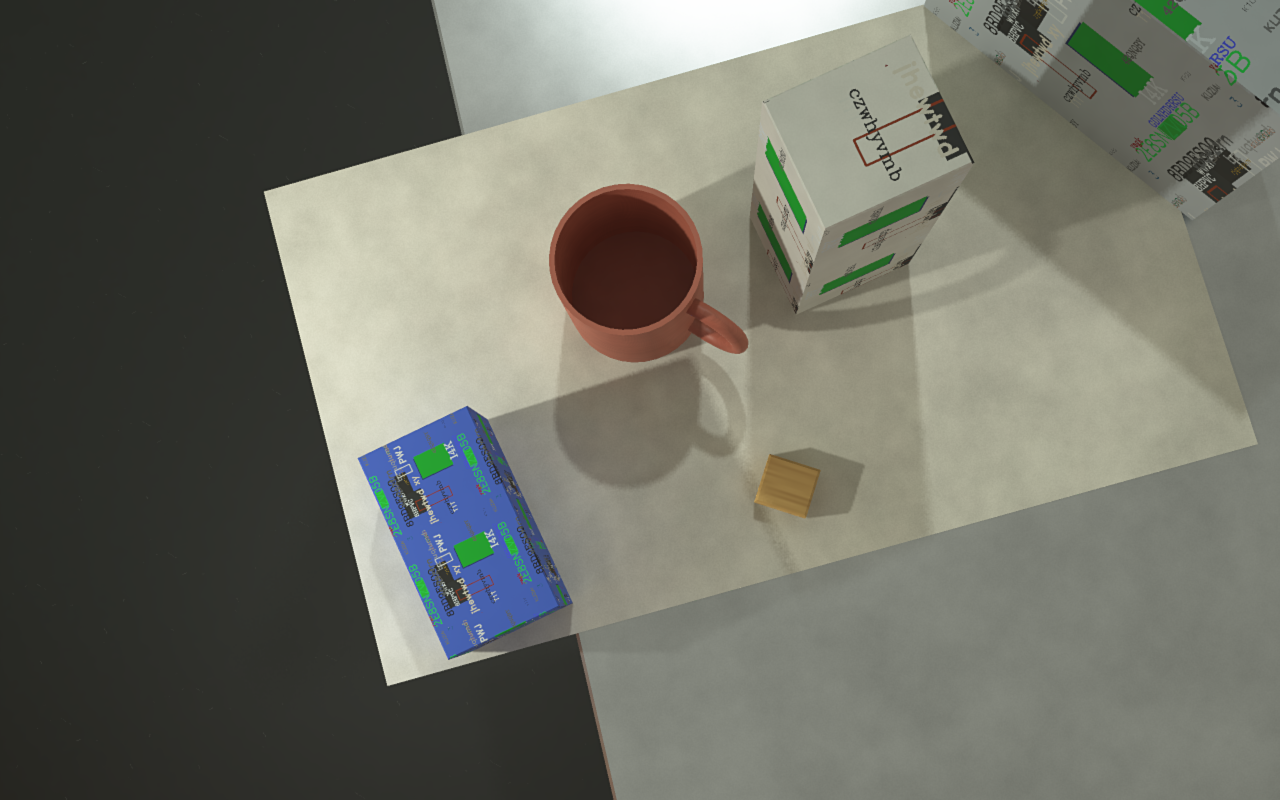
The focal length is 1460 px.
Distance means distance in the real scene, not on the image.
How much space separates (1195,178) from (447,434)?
44.7 centimetres

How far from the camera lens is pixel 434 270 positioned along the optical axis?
0.901 meters

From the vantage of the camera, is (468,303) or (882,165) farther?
(468,303)

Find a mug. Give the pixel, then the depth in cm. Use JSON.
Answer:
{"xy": [635, 275], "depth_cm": 89.0}

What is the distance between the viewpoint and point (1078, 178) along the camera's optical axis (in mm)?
888

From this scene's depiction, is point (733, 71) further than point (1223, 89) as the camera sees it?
Yes

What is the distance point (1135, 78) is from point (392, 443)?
449 millimetres

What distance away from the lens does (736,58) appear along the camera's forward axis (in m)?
0.907

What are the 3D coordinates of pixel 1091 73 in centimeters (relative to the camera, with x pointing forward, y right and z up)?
(81.8, 25.2, 18.2)

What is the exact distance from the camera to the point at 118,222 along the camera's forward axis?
188.7cm

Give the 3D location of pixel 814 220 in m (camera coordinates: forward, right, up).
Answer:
(0.678, 0.081, 0.083)

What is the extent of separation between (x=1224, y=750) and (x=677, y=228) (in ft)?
1.432

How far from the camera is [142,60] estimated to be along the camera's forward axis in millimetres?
1910

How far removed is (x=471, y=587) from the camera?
2.629 feet

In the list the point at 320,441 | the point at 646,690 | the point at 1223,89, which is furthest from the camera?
the point at 320,441

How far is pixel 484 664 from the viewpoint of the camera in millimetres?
1801

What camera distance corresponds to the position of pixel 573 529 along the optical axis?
0.879m

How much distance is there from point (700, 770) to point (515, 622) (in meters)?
0.154
